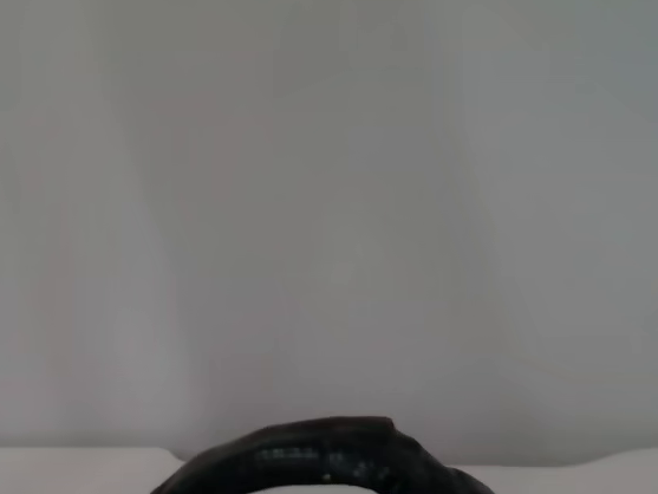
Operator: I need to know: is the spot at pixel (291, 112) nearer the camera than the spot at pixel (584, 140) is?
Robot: No.
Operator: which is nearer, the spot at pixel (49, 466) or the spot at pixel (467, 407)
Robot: The spot at pixel (467, 407).
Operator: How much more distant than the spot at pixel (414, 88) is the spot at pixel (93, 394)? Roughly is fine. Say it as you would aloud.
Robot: Twenty-one centimetres.
